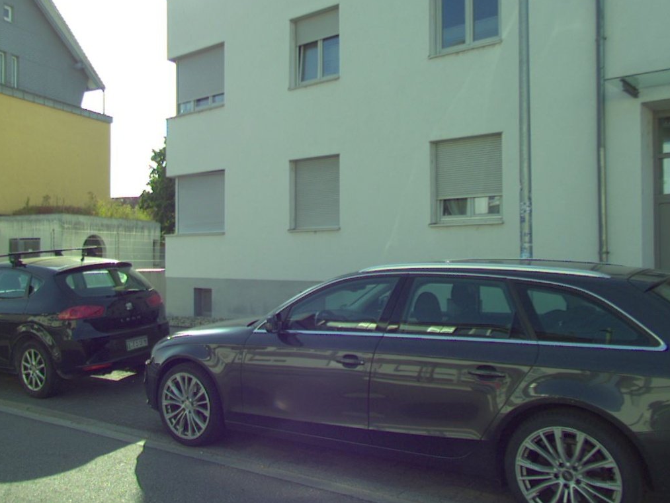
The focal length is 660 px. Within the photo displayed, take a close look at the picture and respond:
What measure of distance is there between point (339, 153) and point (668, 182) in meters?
5.15

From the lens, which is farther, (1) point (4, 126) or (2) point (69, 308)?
(1) point (4, 126)

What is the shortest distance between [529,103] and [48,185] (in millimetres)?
20791

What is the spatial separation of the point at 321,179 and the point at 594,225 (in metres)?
4.87

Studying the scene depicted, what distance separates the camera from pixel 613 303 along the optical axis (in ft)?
12.4

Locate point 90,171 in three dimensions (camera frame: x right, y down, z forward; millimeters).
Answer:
(-10495, -3341, 27091)

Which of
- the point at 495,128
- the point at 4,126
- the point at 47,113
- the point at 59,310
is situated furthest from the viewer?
the point at 47,113

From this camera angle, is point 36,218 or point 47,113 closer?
point 36,218

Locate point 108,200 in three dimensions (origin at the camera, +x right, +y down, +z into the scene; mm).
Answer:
(-10060, -2205, 28133)

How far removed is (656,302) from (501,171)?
7231mm

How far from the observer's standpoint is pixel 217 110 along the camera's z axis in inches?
556

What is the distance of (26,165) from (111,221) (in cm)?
418

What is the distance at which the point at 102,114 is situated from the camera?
1089 inches

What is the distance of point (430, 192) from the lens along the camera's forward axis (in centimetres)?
1132

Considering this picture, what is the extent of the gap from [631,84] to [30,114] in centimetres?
2123

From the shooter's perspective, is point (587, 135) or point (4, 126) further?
point (4, 126)

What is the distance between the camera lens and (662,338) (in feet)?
12.3

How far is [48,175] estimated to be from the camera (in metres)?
24.7

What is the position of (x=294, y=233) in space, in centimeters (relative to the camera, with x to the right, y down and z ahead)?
(-81, -35, 1292)

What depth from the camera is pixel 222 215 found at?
14.3 metres

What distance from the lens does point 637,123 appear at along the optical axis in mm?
9656

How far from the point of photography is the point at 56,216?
20730 millimetres

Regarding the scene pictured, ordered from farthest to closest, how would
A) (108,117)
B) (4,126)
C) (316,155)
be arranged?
(108,117) > (4,126) > (316,155)
